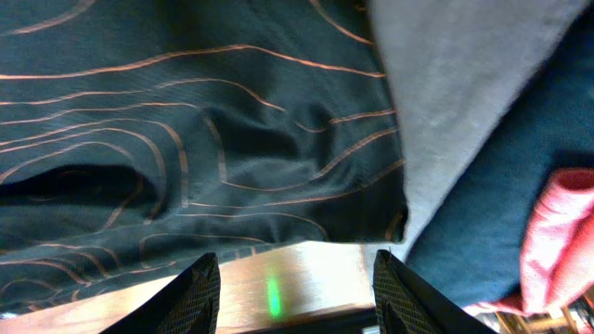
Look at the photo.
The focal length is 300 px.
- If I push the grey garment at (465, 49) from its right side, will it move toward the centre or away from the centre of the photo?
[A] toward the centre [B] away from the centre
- A
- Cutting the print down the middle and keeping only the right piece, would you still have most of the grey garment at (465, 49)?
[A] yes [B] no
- A
